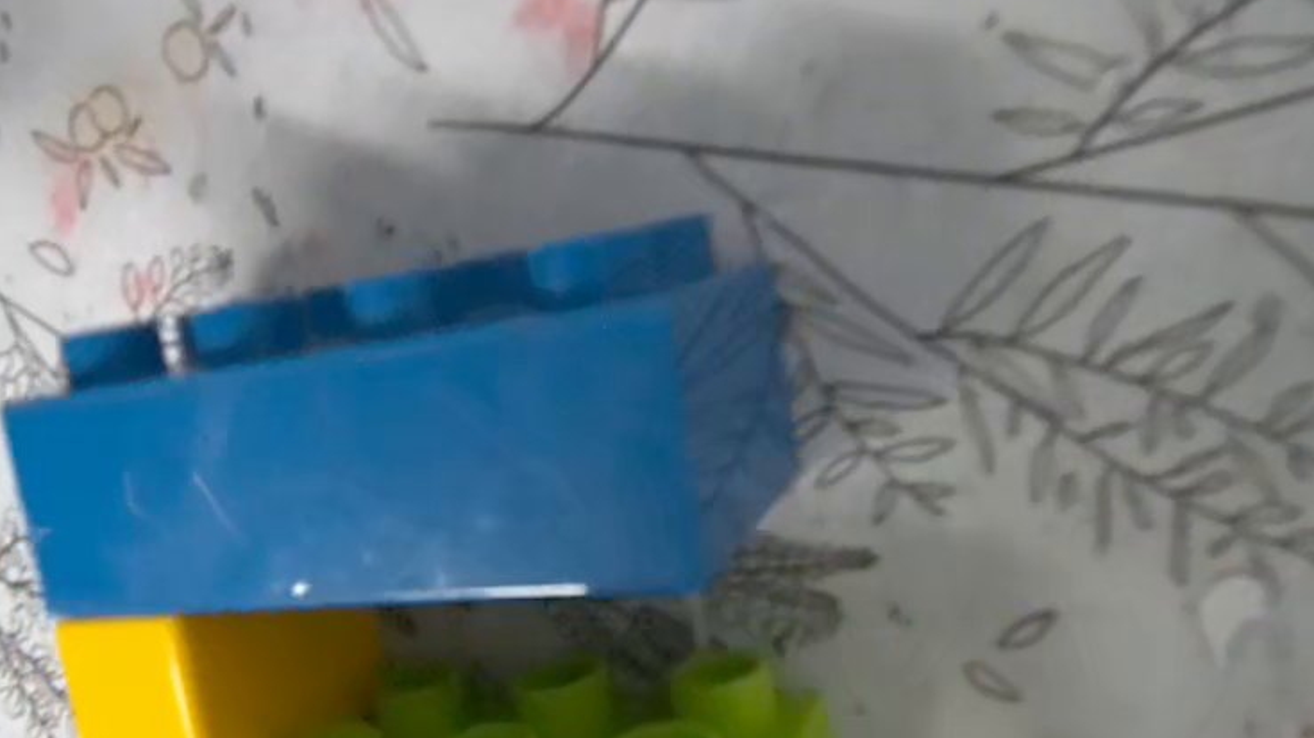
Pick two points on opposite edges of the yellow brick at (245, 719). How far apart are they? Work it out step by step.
True size ≈ 2.7 cm
Endpoints: (78, 728), (362, 714)
Size in the image = √((362 - 78)² + (728 - 714)²) = 284 px
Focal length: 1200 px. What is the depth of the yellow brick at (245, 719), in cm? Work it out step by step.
Distance = focal length · true size / size in the image = 1200 · 2.7 / 284 = 11.4 cm
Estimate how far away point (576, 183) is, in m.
0.113
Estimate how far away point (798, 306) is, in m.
0.106
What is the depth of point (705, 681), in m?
0.103
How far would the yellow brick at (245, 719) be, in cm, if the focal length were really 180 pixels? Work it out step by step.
Distance = focal length · true size / size in the image = 180 · 2.7 / 284 = 1.7 cm
